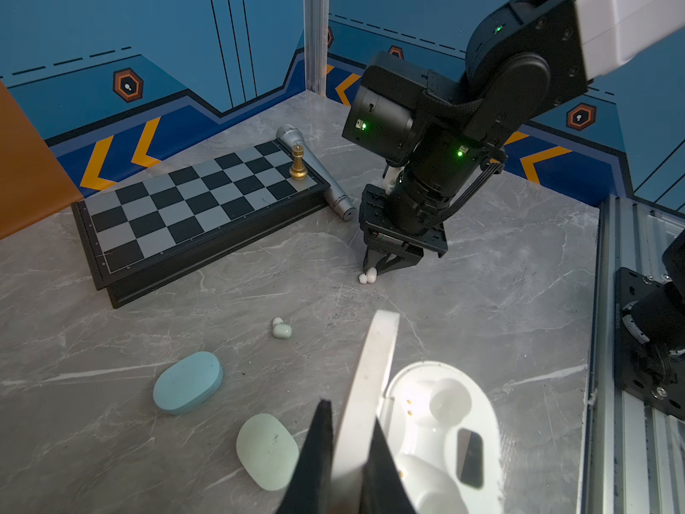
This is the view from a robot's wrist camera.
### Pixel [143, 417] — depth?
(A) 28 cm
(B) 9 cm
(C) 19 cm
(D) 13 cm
A

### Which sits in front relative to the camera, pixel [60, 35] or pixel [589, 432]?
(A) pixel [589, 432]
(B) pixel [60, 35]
A

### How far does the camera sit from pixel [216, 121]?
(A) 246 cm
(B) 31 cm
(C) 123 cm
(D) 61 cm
D

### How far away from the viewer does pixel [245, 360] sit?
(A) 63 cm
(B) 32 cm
B

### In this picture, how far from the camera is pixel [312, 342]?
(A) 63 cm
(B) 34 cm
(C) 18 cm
B

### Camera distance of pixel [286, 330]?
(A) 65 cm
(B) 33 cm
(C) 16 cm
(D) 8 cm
B

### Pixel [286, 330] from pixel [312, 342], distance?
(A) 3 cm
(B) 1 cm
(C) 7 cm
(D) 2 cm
A

